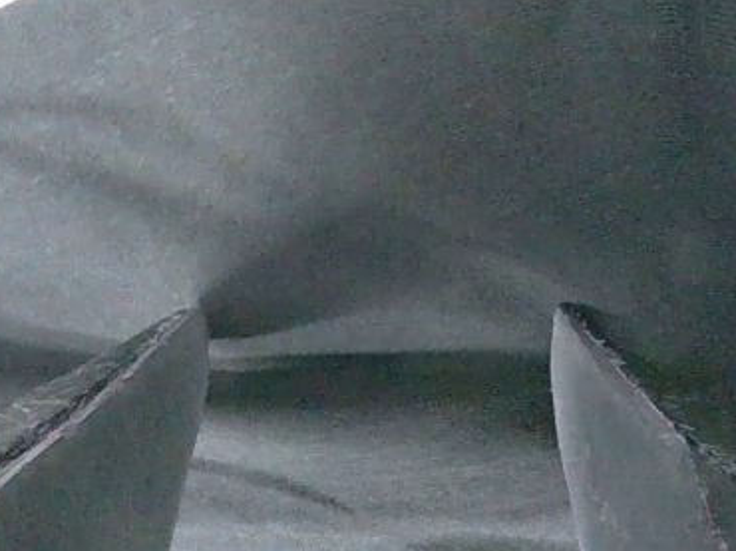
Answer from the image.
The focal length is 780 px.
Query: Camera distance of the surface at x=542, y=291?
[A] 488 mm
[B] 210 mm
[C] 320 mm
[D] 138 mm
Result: D
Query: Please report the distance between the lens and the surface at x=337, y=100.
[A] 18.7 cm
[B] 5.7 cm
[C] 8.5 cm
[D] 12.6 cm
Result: D
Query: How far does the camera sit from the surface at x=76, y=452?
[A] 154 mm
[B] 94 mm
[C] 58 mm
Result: B
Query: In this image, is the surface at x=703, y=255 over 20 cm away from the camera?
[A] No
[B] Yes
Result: A
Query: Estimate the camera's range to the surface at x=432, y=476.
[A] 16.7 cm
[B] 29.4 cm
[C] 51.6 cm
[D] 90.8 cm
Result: A
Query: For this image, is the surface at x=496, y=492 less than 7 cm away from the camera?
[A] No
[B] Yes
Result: A
